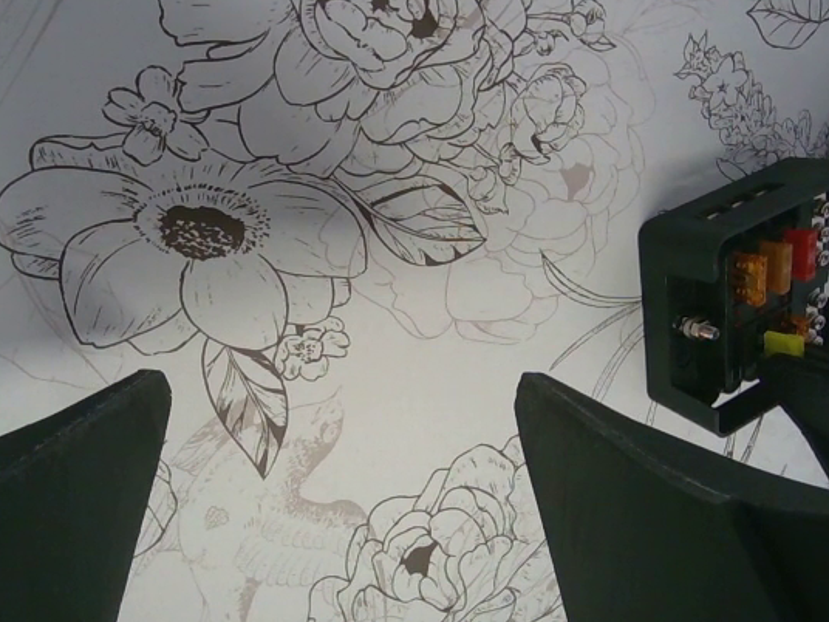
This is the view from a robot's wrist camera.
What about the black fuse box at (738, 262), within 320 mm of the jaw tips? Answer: yes
